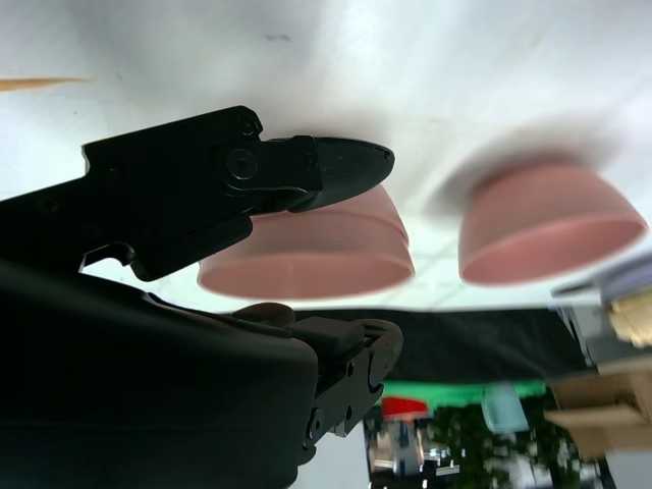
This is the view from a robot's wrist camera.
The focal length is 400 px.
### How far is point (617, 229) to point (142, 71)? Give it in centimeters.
30.0 centimeters.

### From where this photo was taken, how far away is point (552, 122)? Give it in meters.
0.239 meters.

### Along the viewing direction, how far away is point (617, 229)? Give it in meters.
0.268 meters.

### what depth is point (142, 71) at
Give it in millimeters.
175 millimeters.

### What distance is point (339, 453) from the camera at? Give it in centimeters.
188.0 centimeters.

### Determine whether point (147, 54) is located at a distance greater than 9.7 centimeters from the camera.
Yes.

